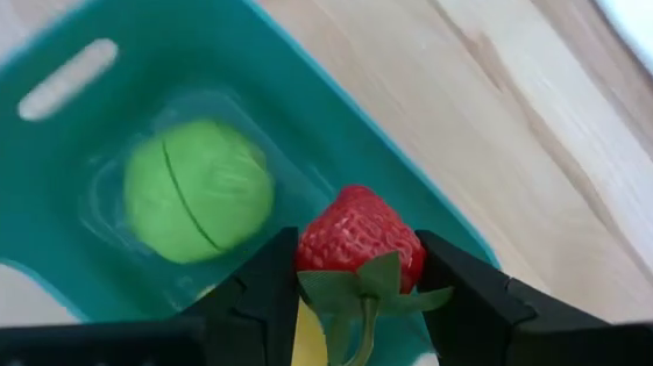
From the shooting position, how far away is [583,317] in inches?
2.35

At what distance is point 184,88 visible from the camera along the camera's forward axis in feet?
0.50

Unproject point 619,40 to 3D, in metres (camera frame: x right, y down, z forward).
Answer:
(0.159, -0.078, 0.201)

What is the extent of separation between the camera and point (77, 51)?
10.4 cm

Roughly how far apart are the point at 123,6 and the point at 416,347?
16.4 cm

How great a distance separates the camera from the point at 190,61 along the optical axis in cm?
13.8

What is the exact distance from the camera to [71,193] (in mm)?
140

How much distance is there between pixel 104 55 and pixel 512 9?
0.634 feet

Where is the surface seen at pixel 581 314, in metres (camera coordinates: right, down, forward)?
(0.042, 0.022, 0.061)

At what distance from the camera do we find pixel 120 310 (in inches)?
5.24

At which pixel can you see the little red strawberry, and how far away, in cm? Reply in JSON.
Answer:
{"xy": [357, 236], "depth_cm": 8.2}

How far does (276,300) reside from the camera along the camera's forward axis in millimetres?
67

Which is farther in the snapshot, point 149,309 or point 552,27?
point 552,27

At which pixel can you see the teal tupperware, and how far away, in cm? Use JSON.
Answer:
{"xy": [25, 223], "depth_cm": 11.9}

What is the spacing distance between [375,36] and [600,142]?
13.1 centimetres

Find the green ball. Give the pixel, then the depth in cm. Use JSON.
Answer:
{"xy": [198, 189], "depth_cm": 11.9}

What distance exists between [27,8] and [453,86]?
18.5 cm

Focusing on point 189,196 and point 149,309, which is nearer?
point 189,196

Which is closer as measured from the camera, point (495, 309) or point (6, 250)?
point (495, 309)

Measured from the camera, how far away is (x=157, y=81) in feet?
0.46

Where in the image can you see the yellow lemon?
(307, 356)
